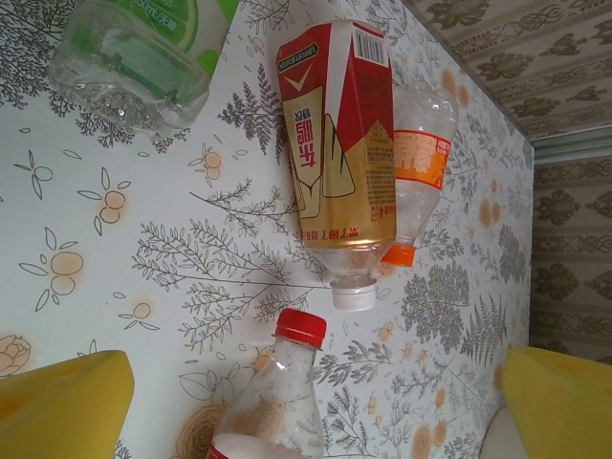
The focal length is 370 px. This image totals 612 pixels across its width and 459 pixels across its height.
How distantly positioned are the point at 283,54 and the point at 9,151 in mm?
162

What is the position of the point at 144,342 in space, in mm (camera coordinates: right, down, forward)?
(-86, 59, 195)

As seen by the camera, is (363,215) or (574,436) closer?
(574,436)

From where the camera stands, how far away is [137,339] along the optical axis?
192 millimetres

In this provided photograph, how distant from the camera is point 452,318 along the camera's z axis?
1.440ft

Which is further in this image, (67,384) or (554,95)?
(554,95)

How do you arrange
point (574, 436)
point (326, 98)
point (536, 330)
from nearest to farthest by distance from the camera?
point (574, 436)
point (326, 98)
point (536, 330)

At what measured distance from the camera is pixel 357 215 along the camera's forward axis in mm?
228

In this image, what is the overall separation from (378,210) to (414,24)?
0.899ft

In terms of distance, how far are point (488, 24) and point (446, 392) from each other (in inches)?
17.26

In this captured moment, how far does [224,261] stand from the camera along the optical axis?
0.751 feet

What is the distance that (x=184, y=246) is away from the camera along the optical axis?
0.211 metres

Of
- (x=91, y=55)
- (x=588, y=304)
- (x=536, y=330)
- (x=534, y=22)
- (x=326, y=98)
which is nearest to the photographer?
(x=91, y=55)

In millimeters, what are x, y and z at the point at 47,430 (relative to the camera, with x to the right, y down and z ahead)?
(-47, 36, 66)

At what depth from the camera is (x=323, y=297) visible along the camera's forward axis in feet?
0.946

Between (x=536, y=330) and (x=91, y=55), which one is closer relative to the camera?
(x=91, y=55)

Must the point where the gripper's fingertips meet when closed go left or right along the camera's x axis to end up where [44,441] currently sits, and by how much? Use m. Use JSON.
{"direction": "left", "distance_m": 0.049}

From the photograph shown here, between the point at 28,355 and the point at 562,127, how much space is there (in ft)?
2.669

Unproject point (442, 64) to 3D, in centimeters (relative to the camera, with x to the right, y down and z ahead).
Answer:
(15.7, -19.6, 43.8)

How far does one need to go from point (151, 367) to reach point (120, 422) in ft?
0.382

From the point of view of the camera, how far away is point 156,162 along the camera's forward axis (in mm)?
202

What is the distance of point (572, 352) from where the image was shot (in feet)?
2.127

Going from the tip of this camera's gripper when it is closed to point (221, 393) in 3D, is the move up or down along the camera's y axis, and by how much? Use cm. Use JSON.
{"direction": "down", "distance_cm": 6.5}

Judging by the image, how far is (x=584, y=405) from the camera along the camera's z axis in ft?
0.221

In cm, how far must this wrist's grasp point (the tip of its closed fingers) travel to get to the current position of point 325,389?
21.4

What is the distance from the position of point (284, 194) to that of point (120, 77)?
13.7 cm

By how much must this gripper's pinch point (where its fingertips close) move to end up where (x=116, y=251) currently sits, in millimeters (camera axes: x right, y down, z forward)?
(-99, -23, 92)
